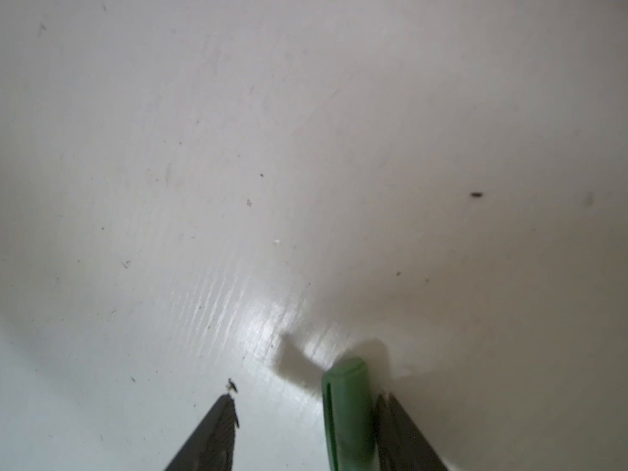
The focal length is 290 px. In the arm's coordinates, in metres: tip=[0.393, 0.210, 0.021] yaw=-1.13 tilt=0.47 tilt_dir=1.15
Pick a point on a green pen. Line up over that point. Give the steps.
Green pen: pixel (344, 382)
Spot straight below the gripper: (313, 387)
Gap right in the picture ≈ 0.013 m
Gap up in the picture ≈ 0.009 m
Picture right, in the arm's axes = (cos(yaw), sin(yaw)) = (cos(-1.13), sin(-1.13)) = (0.427, -0.904)
Picture up, in the arm's axes = (-sin(yaw), cos(yaw)) = (0.904, 0.427)
Move = gap right × picture right + gap up × picture up = 0.013 × (0.427, -0.904) + 0.009 × (0.904, 0.427) = (0.014, -0.008) m
Goal = tip + move = (0.393, 0.210) + (0.014, -0.008) = (0.407, 0.202) m
Distance to move = √(0.014² + (-0.008)²) = 0.016 m
Lined up already (within 0.02 m)? 0.016 < 0.02, so yes
